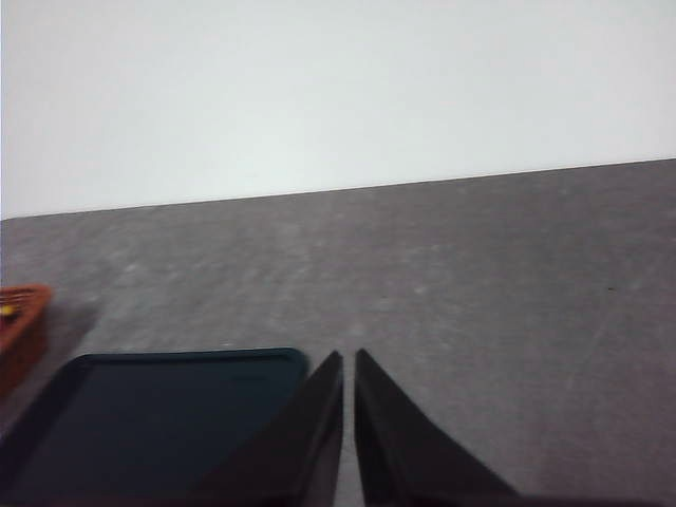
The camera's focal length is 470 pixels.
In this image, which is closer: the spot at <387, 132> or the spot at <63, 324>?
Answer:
the spot at <63, 324>
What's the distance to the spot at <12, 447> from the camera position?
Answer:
approx. 42.3 centimetres
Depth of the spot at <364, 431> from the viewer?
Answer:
approx. 10.0 centimetres
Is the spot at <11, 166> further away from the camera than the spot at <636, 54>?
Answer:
yes
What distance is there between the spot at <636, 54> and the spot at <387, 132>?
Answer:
approx. 33.8 centimetres
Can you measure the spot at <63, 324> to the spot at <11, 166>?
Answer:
approx. 46.4 centimetres
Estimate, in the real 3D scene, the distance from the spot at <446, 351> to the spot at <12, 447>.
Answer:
approx. 39.9 centimetres
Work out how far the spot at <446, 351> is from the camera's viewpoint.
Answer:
approx. 44.1 centimetres
